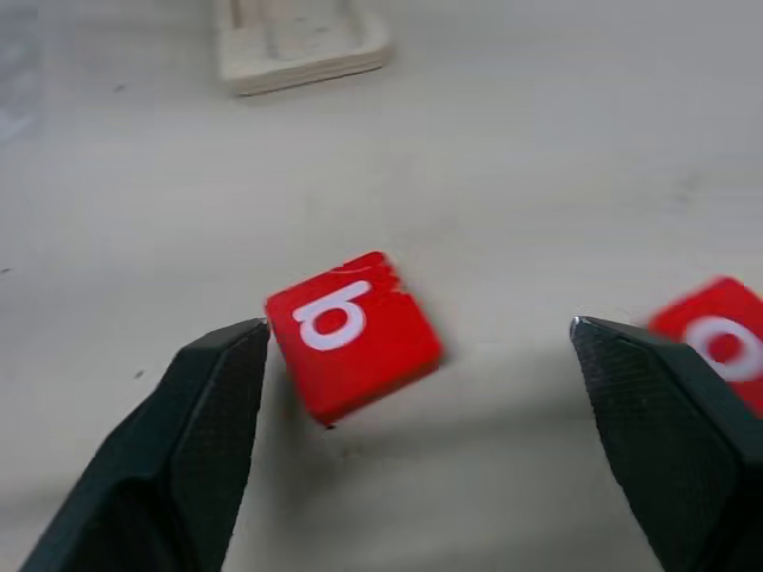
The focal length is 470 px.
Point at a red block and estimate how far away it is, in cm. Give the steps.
Pixel: (355, 339)
Opposite edges: (288, 366), (415, 302)
Size in pixels = sqrt((415 - 288)**2 + (366 - 302)**2) = 142 px
Real size ~ 3.2 cm
Depth = focal length * real size / size in pixels = 470 * 3.2 / 142 = 10.6 cm
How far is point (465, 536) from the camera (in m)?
0.089
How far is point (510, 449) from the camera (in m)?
0.097
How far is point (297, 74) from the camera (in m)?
0.163
